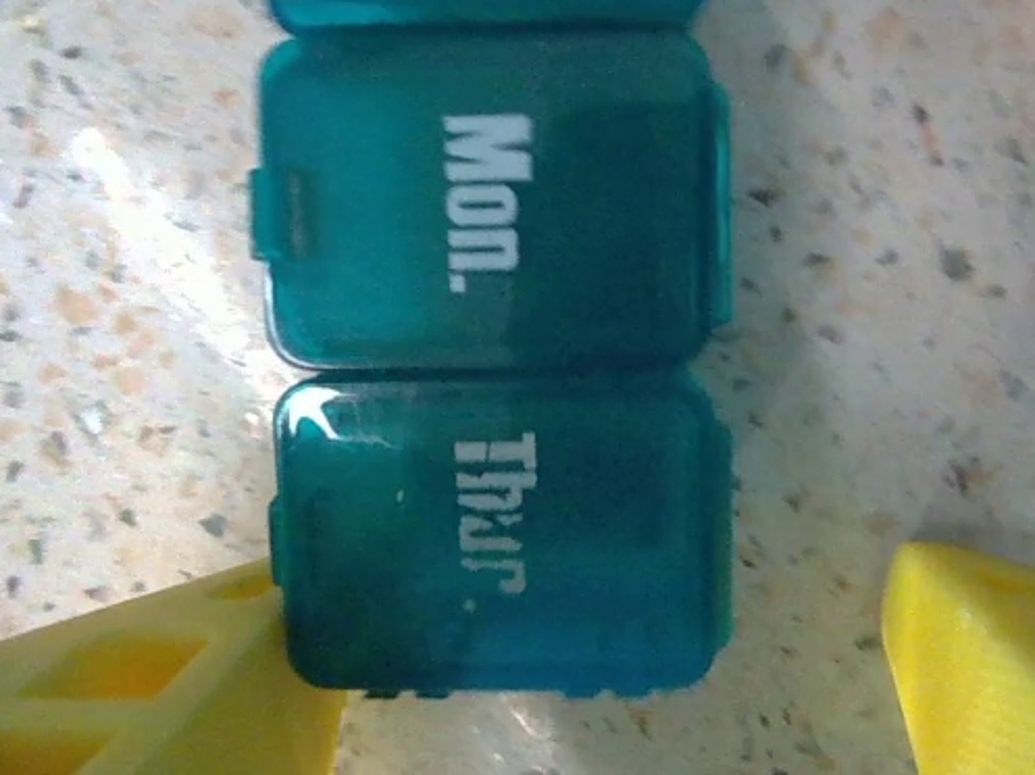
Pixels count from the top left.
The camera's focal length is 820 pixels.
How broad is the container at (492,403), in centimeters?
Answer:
2.8
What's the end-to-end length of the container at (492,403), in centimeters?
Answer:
4.2
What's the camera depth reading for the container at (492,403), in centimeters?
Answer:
7.1
